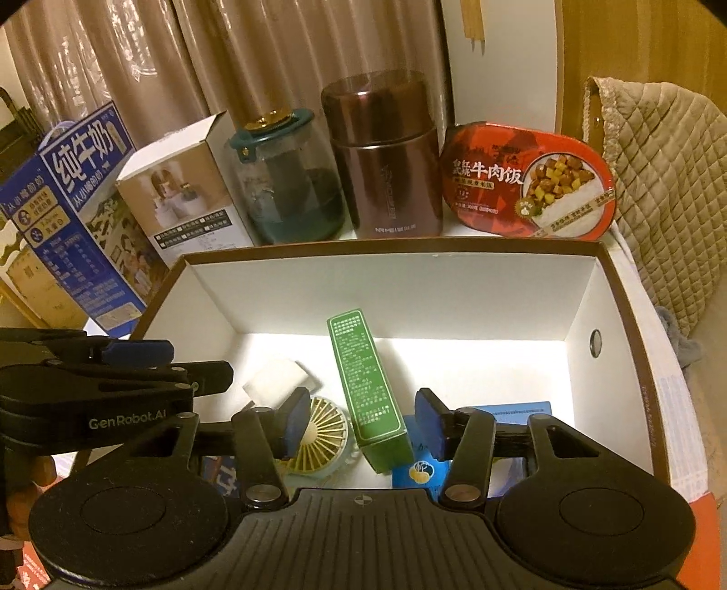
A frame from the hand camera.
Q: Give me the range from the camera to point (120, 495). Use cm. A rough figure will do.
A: 5 cm
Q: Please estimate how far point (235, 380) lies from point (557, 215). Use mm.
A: 387 mm
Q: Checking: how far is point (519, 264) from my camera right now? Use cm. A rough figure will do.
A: 22 cm
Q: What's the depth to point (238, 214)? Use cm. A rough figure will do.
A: 38 cm
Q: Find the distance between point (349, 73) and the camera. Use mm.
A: 977 mm
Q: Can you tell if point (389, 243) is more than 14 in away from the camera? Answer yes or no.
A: No
